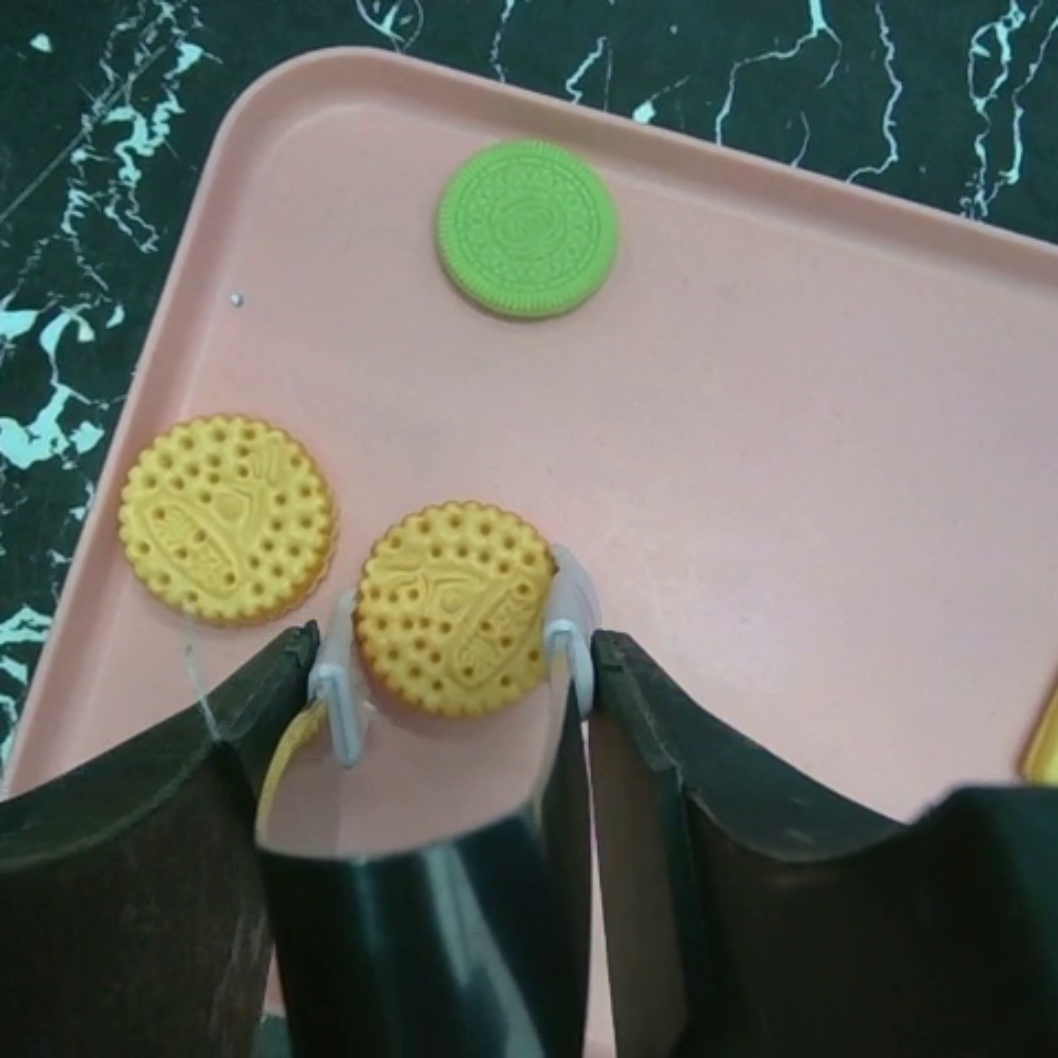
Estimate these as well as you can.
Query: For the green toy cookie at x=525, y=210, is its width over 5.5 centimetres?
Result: nope
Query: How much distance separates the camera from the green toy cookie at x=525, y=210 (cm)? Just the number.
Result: 23.3
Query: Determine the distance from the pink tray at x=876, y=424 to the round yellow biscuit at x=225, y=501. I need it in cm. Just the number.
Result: 15.9
